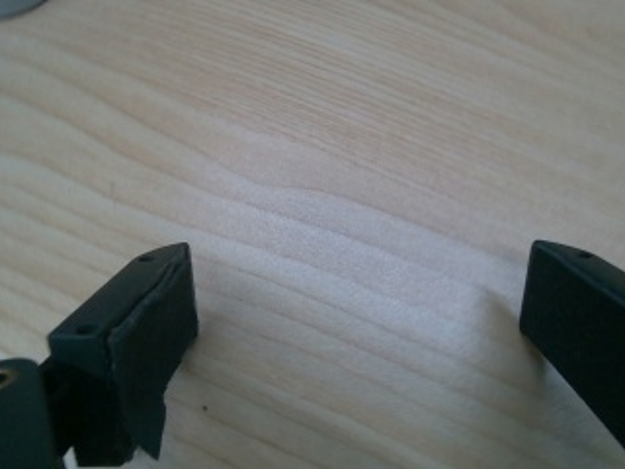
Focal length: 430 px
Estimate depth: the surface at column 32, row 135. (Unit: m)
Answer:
0.130m
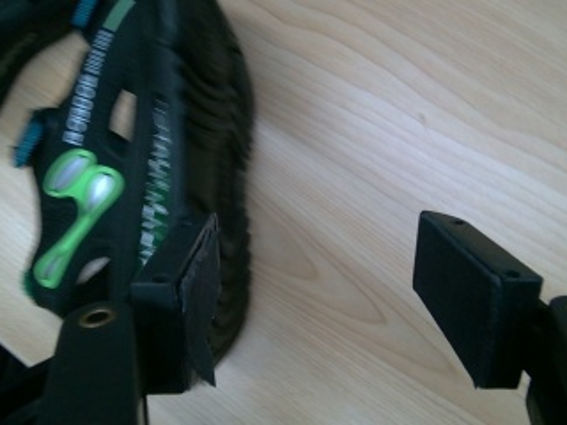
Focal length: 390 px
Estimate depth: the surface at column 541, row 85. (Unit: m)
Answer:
0.208m
